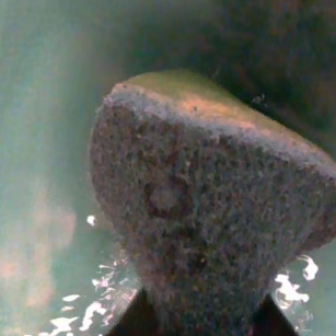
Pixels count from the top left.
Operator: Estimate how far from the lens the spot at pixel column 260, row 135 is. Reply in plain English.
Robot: The depth is 6.6 centimetres.
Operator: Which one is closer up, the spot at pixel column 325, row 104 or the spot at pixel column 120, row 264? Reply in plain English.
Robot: The spot at pixel column 325, row 104 is nearer the lens.
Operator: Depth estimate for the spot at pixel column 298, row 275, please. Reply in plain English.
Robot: Close to 10.4 centimetres.
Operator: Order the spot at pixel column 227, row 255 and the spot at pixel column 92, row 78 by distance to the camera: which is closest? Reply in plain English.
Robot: The spot at pixel column 227, row 255 sits closer.
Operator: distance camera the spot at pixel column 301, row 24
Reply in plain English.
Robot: That's 8.2 centimetres.
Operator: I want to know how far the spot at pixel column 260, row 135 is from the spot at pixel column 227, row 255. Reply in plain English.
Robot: I get 2.5 centimetres.
